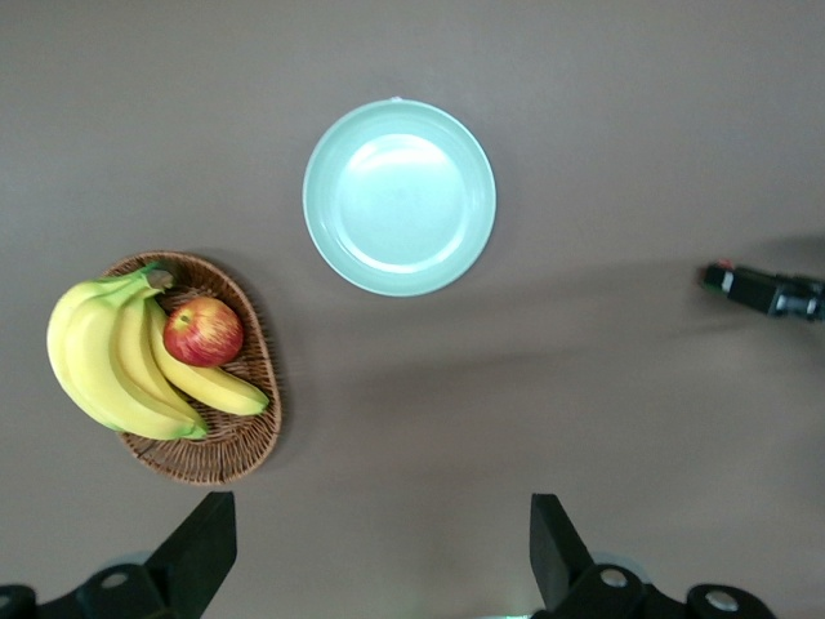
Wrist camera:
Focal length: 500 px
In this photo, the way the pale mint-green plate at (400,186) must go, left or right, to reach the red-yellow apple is left.
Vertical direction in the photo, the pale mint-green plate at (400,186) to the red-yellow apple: down.
